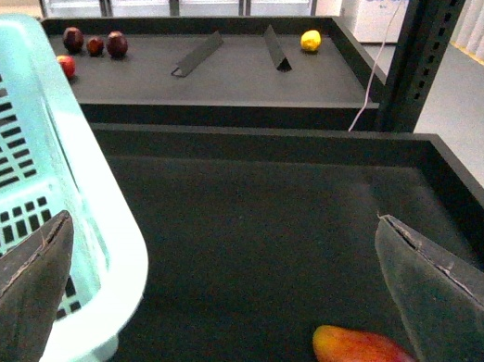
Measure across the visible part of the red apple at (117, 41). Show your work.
True size ≈ 9.1 cm
Endpoints: (117, 31), (117, 57)
Apparent size = 57 − 31 = 26 px
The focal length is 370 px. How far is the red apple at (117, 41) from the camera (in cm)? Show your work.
Distance from the camera = focal length × true size ÷ apparent size = 370 × 9.1 ÷ 26 = 129.5 cm
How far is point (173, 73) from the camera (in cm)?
118.4
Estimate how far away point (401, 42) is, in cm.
72.5
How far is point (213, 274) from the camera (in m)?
0.569
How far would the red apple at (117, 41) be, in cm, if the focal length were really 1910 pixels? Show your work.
Distance from the camera = focal length × true size ÷ apparent size = 1910 × 9.1 ÷ 26 = 668.5 cm
